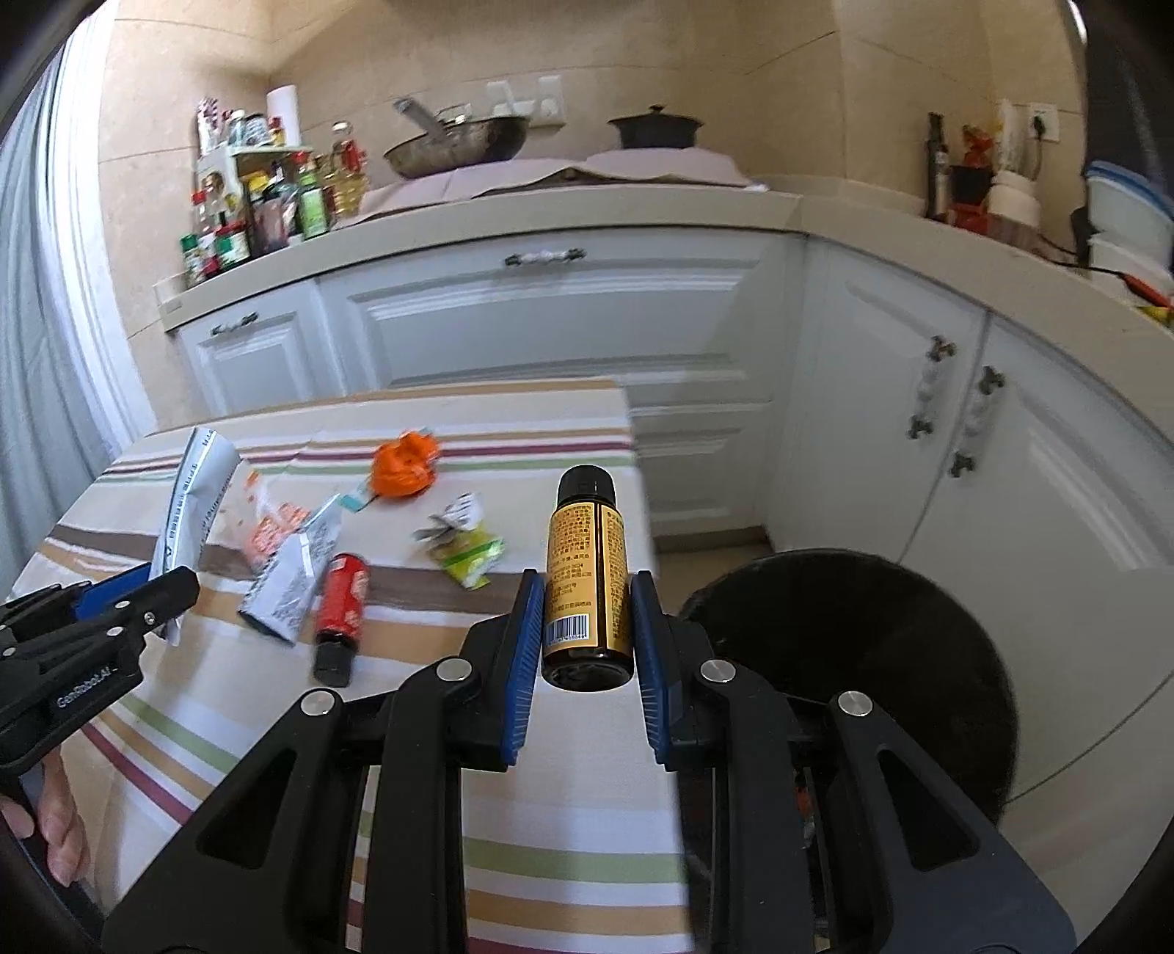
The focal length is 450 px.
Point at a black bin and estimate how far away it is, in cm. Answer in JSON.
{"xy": [866, 632], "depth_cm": 30.6}
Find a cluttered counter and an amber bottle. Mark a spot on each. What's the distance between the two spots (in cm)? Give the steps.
Cluttered counter: at (514, 199), depth ≈ 55.3 cm
Amber bottle: at (588, 566), depth ≈ 11.8 cm
Offset across the image ≈ 42.7 cm
Depth offset = 55.3 - 11.8 = 43.5 cm
Total distance = √(offset across the image² + depth offset²) = √(42.7² + 43.5²) = 61.0 cm
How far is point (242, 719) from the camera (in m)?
0.15
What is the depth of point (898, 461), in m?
0.46
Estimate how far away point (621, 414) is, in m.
0.36
